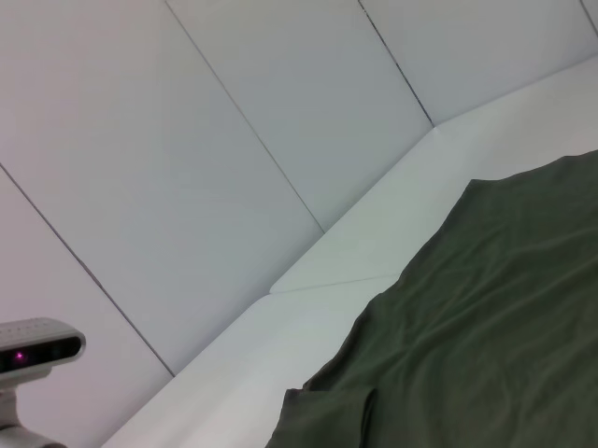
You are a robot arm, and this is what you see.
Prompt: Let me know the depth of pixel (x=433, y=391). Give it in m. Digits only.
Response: 0.439

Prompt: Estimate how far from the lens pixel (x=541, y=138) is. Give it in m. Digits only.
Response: 0.796

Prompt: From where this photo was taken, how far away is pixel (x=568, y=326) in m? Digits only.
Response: 0.410

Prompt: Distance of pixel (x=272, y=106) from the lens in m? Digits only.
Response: 1.075

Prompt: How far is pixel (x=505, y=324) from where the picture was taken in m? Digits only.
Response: 0.458

